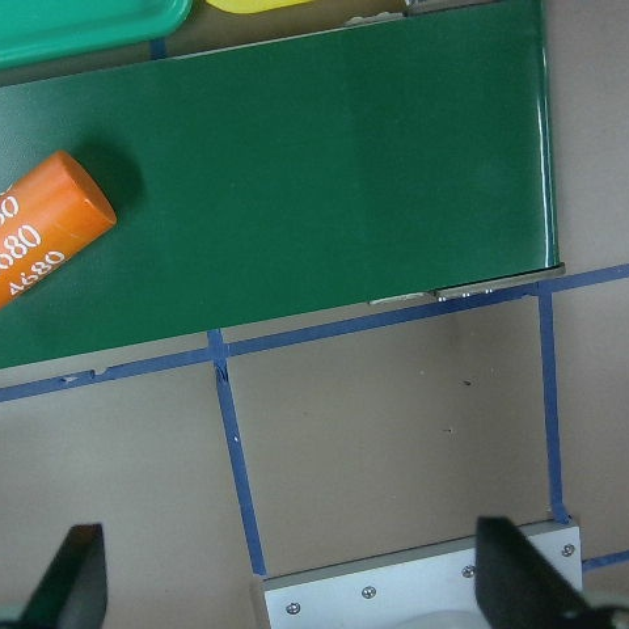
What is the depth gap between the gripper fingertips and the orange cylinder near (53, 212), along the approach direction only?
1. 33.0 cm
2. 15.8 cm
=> 2. 15.8 cm
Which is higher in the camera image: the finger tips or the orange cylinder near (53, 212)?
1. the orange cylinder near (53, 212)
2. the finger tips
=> 1. the orange cylinder near (53, 212)
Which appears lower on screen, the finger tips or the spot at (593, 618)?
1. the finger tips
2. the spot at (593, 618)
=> 2. the spot at (593, 618)
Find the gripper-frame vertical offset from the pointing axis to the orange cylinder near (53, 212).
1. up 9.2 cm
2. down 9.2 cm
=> 1. up 9.2 cm
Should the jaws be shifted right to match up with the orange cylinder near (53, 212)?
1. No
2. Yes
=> 1. No
